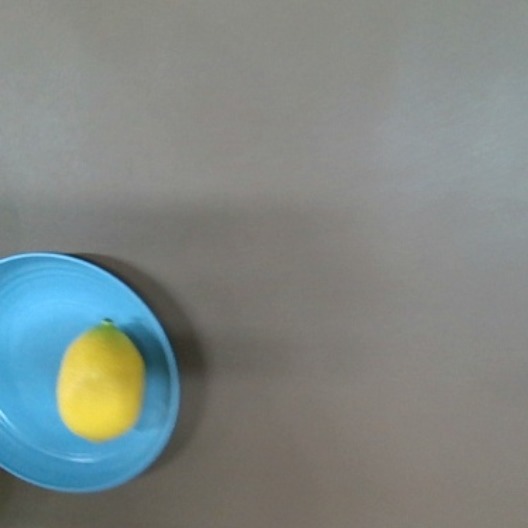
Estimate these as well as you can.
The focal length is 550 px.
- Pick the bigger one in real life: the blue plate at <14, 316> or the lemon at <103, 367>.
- The blue plate
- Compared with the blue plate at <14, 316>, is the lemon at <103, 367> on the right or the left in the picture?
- Right
